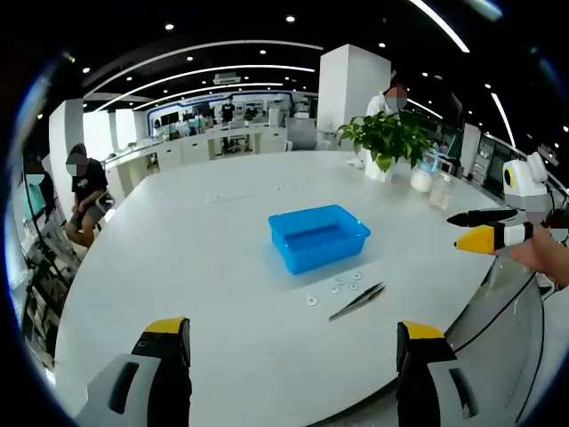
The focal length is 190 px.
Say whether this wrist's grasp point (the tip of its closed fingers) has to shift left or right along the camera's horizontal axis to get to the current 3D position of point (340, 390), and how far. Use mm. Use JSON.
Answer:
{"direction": "right", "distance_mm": 50}

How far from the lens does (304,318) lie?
25.5 centimetres

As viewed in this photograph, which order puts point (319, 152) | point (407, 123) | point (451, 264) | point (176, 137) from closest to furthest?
point (451, 264) < point (407, 123) < point (319, 152) < point (176, 137)

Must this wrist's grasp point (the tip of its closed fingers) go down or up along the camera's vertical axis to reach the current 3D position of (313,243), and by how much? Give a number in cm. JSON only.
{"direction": "up", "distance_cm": 3.3}

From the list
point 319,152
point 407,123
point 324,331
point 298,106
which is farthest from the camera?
point 298,106

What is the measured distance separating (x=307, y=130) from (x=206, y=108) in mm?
2922

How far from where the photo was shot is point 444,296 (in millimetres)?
268

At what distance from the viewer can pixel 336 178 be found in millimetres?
733

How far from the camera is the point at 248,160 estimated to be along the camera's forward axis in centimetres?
93.2

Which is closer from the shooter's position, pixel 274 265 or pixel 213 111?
pixel 274 265

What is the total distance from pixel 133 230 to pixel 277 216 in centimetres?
44.6

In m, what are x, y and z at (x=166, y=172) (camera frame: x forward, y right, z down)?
(0.851, -0.734, -0.334)

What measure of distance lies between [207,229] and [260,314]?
266 millimetres

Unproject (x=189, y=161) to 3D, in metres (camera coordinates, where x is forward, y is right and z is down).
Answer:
(2.030, -1.362, -0.892)

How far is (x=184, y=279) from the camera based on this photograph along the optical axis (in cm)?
29.5

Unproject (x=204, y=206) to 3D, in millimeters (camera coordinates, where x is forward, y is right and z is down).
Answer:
(513, -271, -72)

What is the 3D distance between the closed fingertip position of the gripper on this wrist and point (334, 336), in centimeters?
15.3

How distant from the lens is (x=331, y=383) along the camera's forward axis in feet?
0.568

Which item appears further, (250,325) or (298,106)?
(298,106)

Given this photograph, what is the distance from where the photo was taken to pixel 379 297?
0.283 m

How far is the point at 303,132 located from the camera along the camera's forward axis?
7.630ft

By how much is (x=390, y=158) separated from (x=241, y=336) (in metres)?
0.721

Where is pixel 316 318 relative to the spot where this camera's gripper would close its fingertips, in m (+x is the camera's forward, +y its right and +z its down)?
(0.138, 0.026, 0.070)

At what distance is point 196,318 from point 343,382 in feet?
0.740

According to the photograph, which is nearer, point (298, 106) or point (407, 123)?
point (407, 123)

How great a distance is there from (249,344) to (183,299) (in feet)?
0.458

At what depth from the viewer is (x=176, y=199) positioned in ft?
1.825
